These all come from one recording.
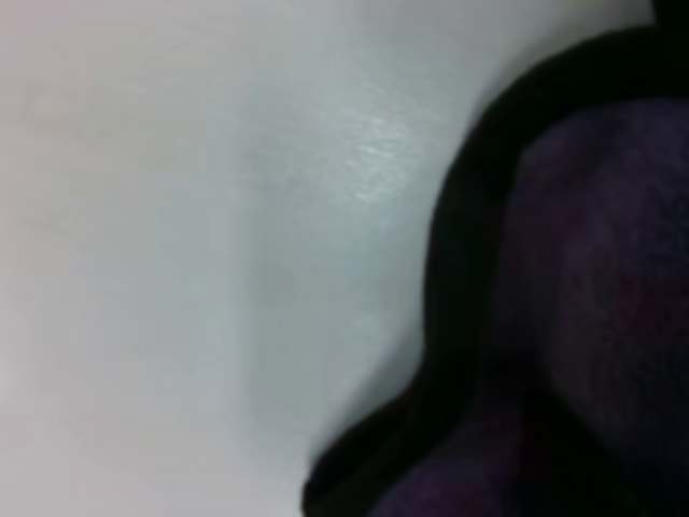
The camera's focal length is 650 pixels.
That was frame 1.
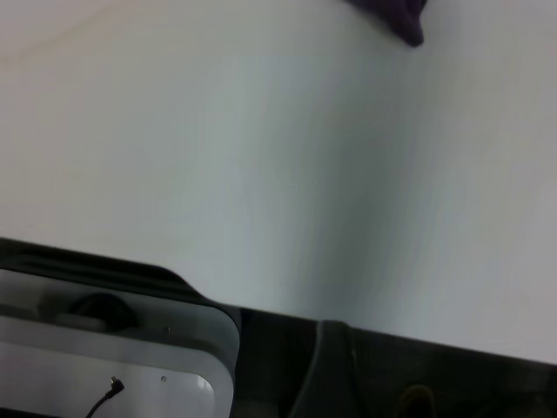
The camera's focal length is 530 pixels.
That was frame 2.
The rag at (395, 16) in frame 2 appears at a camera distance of 421 mm.
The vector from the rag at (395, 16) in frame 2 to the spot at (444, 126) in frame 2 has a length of 102 mm.
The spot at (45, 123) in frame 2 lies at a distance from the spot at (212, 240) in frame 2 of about 171 mm.
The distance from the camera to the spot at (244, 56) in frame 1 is 112 mm.
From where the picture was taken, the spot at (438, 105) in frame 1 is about 112 mm away.
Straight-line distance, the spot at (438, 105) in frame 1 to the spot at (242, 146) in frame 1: 35 mm.
